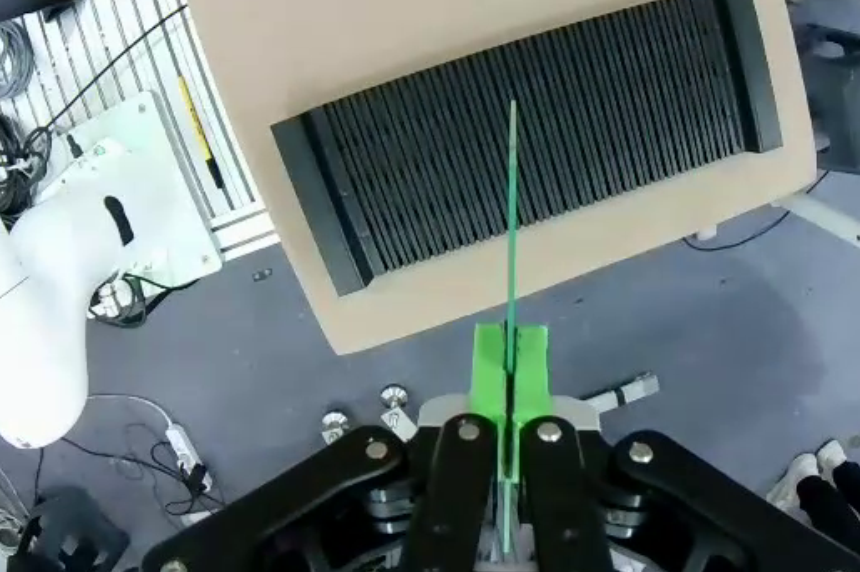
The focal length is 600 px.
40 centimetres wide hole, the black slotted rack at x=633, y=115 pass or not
Yes.
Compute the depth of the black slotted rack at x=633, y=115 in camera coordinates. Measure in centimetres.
58.4 centimetres from the camera.
